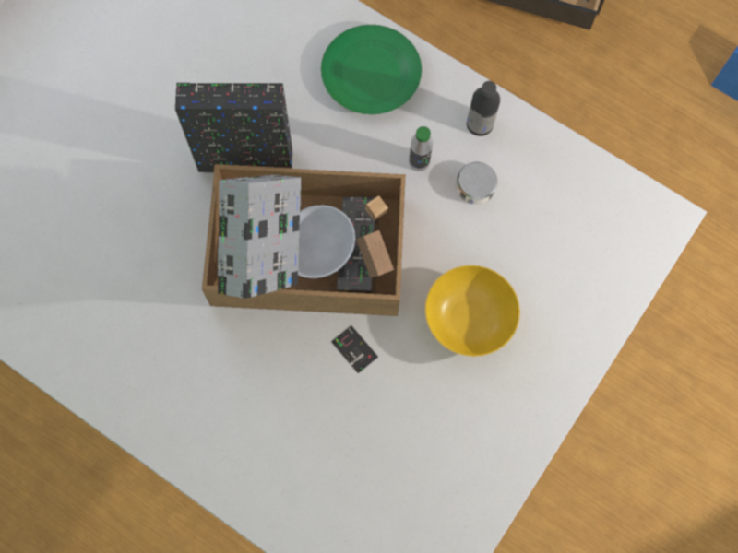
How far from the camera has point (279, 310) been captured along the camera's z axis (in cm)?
205.3

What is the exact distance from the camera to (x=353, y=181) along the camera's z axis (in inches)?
80.34

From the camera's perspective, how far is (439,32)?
3.305 meters

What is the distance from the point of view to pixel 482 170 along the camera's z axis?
2112 millimetres

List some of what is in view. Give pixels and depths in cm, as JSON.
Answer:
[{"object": "bottle", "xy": [483, 110], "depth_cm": 206.1}]

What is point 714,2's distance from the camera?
335.0cm

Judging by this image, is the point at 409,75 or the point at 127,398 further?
the point at 409,75

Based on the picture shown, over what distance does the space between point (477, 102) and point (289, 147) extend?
1.287 feet

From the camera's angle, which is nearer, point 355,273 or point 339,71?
point 355,273

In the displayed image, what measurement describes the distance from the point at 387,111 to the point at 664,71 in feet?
4.814

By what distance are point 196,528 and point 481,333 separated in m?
1.210

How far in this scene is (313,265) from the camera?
2.003 metres

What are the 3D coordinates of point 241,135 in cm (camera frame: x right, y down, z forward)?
(-24.8, -27.4, 196.7)

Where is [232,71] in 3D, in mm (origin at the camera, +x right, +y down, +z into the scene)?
(-297, -448, 2215)

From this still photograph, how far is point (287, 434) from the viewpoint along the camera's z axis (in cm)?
197.7

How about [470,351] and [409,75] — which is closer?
[470,351]

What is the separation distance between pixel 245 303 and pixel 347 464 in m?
0.374

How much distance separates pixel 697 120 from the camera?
322.0 centimetres
